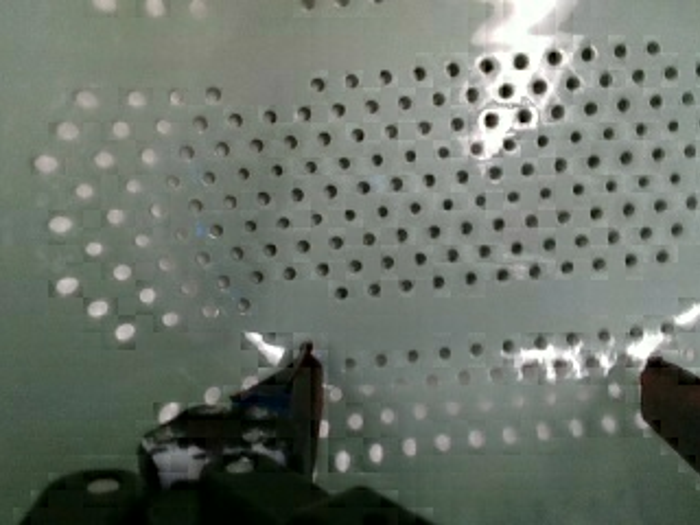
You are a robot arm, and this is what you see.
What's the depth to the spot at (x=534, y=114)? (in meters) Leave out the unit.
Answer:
0.18
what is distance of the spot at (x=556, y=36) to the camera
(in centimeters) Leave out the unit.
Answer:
17
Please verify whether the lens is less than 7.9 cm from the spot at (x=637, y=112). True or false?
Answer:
false
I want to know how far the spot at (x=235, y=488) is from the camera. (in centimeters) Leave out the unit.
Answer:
10
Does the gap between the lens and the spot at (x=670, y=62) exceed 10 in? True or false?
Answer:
false
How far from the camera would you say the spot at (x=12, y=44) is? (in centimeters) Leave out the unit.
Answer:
17
